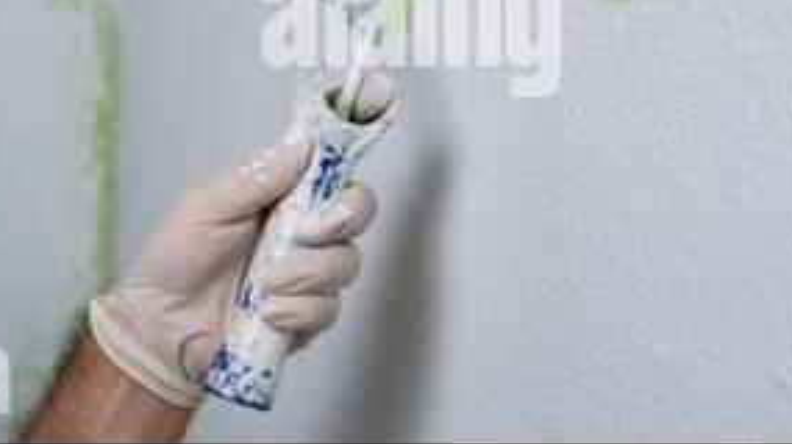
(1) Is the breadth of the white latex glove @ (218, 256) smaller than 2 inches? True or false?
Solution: False
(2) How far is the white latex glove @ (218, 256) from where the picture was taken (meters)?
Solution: ~0.76 meters
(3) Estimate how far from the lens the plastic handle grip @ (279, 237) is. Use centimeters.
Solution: ~70 centimeters
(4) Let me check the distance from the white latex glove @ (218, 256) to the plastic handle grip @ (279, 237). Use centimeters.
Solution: ~7 centimeters
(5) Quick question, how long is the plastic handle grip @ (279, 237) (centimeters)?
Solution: ~15 centimeters
